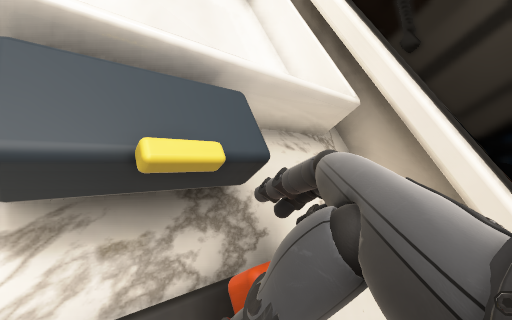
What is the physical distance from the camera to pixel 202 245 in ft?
0.690

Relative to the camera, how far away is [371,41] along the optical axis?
15.32 inches

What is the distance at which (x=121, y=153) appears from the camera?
0.131 meters

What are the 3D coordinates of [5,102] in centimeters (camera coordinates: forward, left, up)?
(11.1, 11.4, 2.6)

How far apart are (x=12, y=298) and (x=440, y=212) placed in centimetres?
20.4

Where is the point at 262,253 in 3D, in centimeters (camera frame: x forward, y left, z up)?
(24.0, -0.6, -9.2)

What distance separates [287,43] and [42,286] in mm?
531

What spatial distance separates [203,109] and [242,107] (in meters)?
0.043

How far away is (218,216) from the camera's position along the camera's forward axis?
235mm

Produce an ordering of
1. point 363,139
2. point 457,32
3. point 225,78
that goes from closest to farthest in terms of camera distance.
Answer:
point 225,78 < point 457,32 < point 363,139

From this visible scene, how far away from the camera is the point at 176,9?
402mm

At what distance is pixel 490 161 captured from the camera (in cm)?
30.2

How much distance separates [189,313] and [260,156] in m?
0.120

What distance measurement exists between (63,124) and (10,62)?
0.138 feet

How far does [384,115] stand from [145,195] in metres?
0.414

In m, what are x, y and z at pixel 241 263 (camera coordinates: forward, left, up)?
(0.222, 0.013, -0.094)

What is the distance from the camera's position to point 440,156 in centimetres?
31.9

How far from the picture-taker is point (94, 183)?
0.461ft

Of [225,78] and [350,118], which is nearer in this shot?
[225,78]

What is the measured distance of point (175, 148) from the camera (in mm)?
133

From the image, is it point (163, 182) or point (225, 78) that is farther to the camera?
point (225, 78)

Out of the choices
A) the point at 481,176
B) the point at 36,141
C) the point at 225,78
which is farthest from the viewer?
the point at 481,176

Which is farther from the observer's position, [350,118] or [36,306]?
[350,118]
